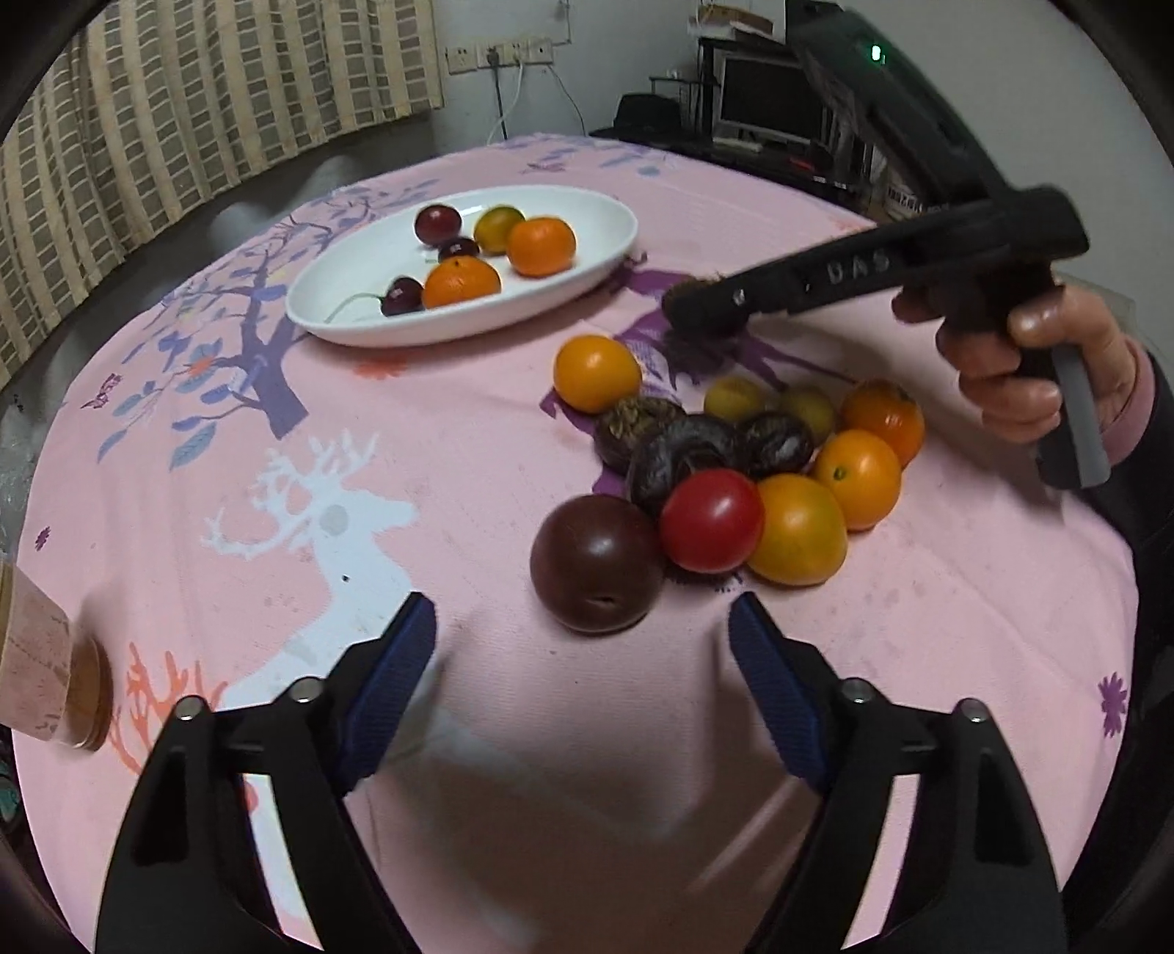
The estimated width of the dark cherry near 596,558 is 4 cm.
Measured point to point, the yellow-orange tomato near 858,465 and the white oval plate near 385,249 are 38 cm apart.
